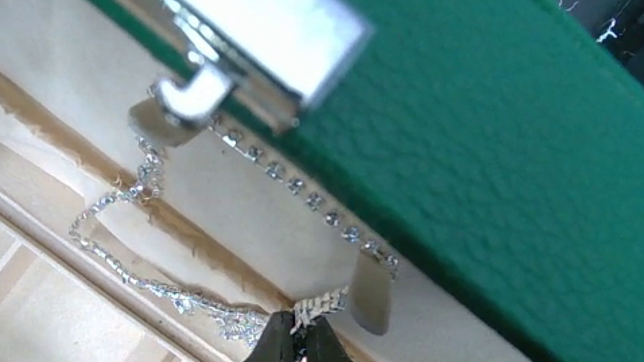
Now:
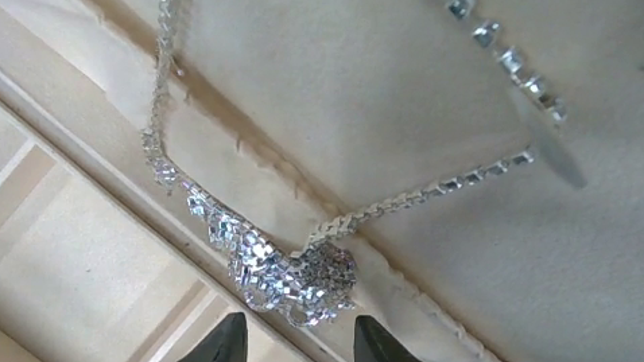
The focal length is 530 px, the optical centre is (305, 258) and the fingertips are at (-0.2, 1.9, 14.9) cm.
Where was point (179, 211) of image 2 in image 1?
[151, 296]
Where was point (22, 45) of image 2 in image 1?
[12, 165]
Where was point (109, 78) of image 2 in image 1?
[87, 194]
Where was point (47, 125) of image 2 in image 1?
[35, 229]
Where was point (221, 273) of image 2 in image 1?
[191, 345]
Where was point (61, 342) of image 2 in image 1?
out of view
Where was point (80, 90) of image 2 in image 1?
[62, 199]
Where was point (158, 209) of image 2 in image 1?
[133, 293]
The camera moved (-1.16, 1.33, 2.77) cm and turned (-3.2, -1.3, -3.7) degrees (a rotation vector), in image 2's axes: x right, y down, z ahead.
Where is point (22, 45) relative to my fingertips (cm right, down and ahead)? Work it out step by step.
Same point in image 1: (12, 165)
Lens distortion: small
Without the rotation = (12, 165) rotated by (3.2, 1.3, 3.7) degrees = (32, 117)
Shift in y = 117 - 45 = 72 px
Pixels from centre = 117 - 258 = -141 px
Depth = (focal length × move down - pixels from centre × move ahead) / shift = (530 × 1.33 - (-141) × 2.77) / 72 = (704.9 - (-390.57)) / 72 = 1095.47 / 72 = 15.2 cm
Right of the camera ≈ -8.2 cm
Down from the camera ≈ -6.3 cm
From the fingertips = (right, down, depth) - fingertips = (-8.2, -6.3, 15.2) - (-0.2, 1.9, 14.9) = (-8.0, -8.2, 0.3) cm
Between the fingers? no
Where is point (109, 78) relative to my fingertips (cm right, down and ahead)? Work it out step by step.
Same point in image 1: (87, 194)
Lens distortion: small
Without the rotation = (87, 194) rotated by (3.2, 1.3, 3.7) degrees = (105, 151)
Shift in y = 151 - 78 = 73 px
Pixels from centre = 151 - 258 = -107 px
Depth = (focal length × move down - pixels from centre × move ahead) / shift = (530 × 1.33 - (-107) × 2.77) / 73 = (704.9 - (-296.39)) / 73 = 1001.29 / 73 = 13.7 cm
Right of the camera = (x - centre x) × depth / focal length = (109 - 305) × 13.7 / 530 = -5.1 cm
Down from the camera = (y - centre y) × depth / focal length = (78 - 258) × 13.7 / 530 = -4.7 cm
From the fingertips = (right, down, depth) - fingertips = (-5.1, -4.7, 13.7) - (-0.2, 1.9, 14.9) = (-4.9, -6.6, -1.2) cm
Between the fingers? no
